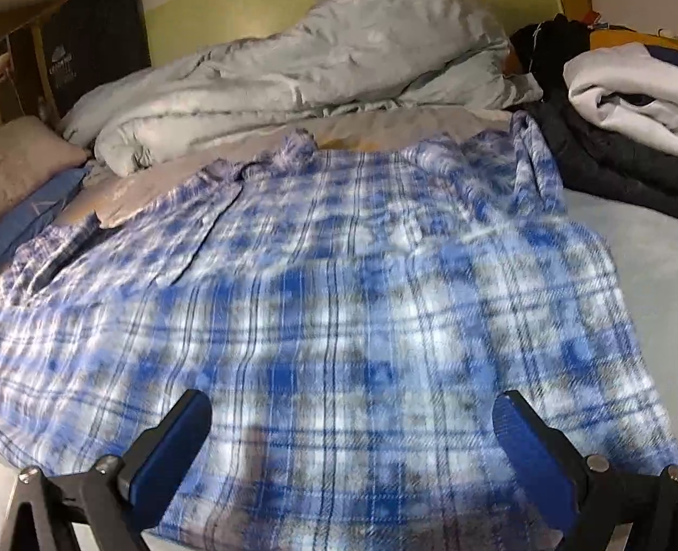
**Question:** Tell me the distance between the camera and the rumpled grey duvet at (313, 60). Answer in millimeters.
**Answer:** 529

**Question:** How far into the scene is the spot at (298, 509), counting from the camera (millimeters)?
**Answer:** 98

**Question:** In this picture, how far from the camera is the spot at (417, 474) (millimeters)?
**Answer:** 101

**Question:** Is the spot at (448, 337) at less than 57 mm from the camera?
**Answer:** No

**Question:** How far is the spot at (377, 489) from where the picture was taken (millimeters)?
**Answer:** 100

